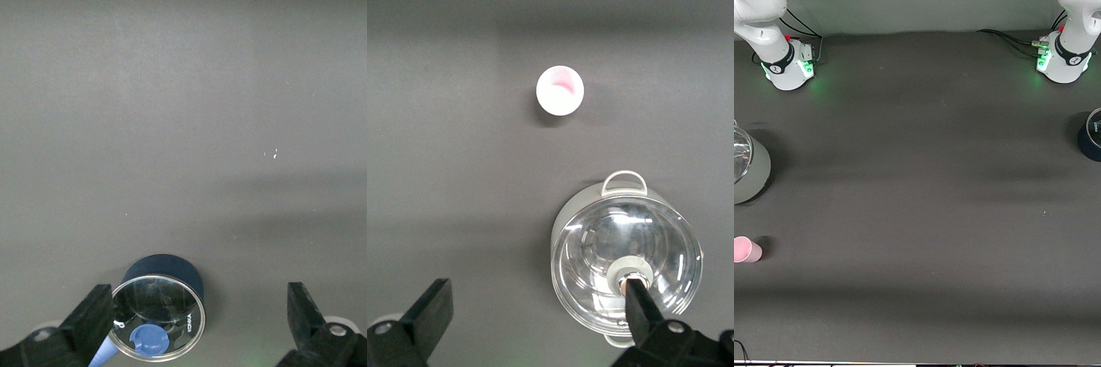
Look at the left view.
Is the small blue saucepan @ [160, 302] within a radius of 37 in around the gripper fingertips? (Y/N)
Y
